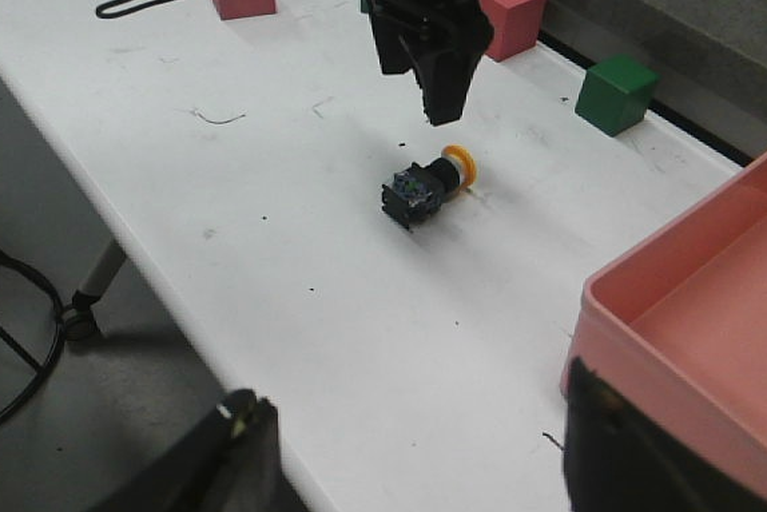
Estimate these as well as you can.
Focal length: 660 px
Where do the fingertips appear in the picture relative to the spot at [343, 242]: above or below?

below

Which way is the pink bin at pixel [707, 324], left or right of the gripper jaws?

right

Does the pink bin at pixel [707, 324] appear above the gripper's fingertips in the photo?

yes

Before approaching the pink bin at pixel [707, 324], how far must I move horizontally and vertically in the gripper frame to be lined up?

right 21.4 centimeters and down 14.7 centimeters

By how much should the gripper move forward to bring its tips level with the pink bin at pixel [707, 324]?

around 33.5 centimeters

